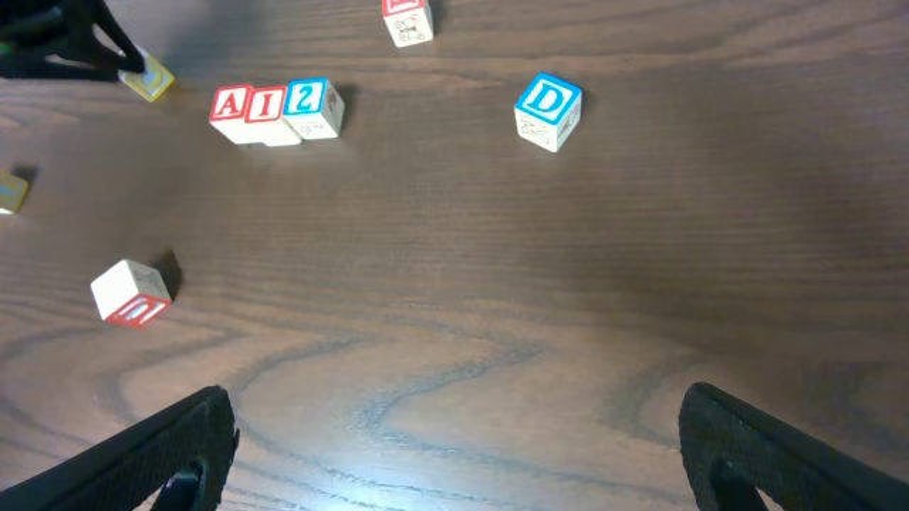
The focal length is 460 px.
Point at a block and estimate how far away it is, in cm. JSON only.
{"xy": [547, 107], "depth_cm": 27.1}
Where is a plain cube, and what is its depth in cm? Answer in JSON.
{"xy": [270, 128], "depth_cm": 32.0}
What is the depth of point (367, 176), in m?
0.319
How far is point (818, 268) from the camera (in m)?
0.240
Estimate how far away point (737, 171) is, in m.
0.266
